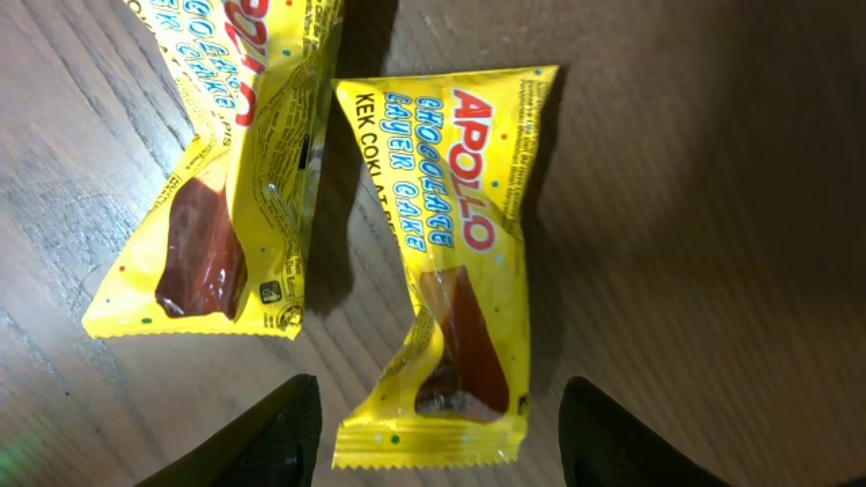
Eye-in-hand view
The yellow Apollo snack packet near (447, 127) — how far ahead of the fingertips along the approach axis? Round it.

Looking down the gripper's axis, the fingertips are behind the yellow Apollo snack packet near (447, 127) by 3 cm.

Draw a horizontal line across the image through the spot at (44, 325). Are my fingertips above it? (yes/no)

No.

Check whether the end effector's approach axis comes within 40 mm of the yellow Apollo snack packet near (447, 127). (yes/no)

No.

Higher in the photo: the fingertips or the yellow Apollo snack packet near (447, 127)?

The yellow Apollo snack packet near (447, 127) is higher in the photo.

